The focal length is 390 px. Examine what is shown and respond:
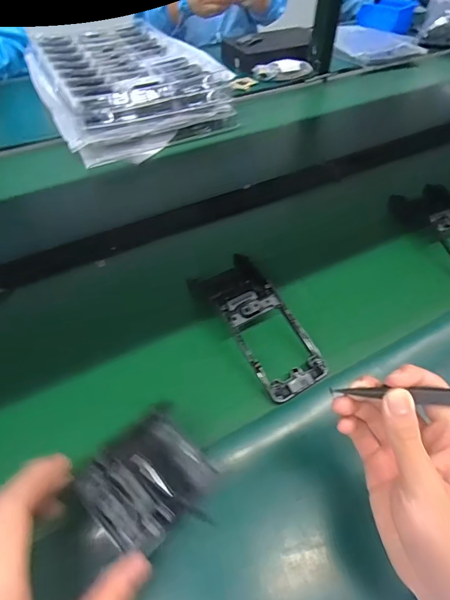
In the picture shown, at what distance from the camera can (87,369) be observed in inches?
20.84

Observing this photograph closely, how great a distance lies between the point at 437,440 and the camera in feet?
0.86

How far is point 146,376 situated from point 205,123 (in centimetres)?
50.9

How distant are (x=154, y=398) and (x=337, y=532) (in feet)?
1.04

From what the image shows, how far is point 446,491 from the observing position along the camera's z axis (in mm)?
232

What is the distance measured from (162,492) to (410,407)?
0.621 feet

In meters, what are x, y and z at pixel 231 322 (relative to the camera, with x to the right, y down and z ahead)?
(0.007, 0.024, 0.418)

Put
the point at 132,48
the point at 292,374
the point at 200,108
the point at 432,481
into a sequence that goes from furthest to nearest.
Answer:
the point at 132,48 > the point at 200,108 > the point at 292,374 > the point at 432,481

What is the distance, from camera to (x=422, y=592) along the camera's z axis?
0.798 ft

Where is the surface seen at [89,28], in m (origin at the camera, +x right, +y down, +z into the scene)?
(-0.339, -0.680, 0.965)

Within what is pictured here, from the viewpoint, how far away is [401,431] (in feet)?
0.82

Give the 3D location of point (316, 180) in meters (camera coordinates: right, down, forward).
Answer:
(0.160, -0.208, 0.673)

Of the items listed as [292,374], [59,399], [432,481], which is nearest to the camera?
[432,481]

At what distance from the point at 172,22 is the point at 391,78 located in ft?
2.10

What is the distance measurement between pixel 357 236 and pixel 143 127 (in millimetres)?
427

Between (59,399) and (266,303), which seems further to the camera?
(59,399)

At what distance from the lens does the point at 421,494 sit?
0.23 metres

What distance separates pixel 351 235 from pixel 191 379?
14.16 inches

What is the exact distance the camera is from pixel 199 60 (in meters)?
0.78

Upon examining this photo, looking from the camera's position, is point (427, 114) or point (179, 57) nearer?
point (179, 57)

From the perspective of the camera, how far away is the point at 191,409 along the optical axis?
61.8 centimetres

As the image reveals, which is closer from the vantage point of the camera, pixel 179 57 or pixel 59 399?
pixel 59 399

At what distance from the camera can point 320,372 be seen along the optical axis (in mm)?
405
